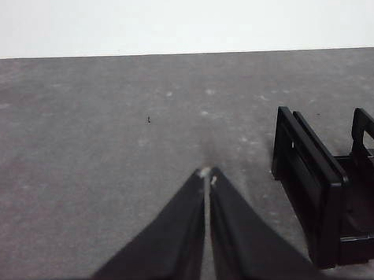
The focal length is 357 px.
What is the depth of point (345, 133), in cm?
45.6
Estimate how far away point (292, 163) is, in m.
0.323
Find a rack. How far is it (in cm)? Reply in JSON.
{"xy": [319, 197], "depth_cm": 25.6}
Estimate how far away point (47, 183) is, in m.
0.362
